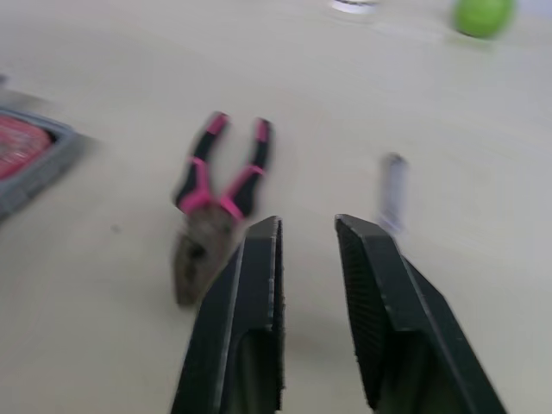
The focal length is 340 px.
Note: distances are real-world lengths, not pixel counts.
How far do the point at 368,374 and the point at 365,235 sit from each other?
29 millimetres

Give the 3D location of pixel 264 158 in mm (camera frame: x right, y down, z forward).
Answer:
(-9, -35, 242)

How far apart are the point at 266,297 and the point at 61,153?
0.727 ft

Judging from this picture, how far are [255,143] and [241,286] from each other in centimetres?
19.7

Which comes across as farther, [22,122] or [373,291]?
[22,122]

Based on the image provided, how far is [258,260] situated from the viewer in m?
0.072

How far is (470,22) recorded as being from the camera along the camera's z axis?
0.473m

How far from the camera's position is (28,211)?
7.96 inches

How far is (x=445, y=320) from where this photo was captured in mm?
61

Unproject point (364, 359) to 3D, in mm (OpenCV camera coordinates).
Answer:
(18, 31, 71)

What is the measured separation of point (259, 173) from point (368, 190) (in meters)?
0.076

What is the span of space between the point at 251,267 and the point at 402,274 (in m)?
0.030

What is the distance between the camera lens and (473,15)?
0.467m

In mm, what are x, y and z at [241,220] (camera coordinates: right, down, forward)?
(-21, 7, 203)

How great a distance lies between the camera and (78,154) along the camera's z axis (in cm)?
24.2

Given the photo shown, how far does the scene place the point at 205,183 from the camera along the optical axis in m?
0.215

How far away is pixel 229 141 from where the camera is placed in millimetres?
265

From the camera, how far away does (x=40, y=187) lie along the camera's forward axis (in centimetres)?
21.3

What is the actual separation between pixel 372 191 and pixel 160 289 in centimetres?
14.9
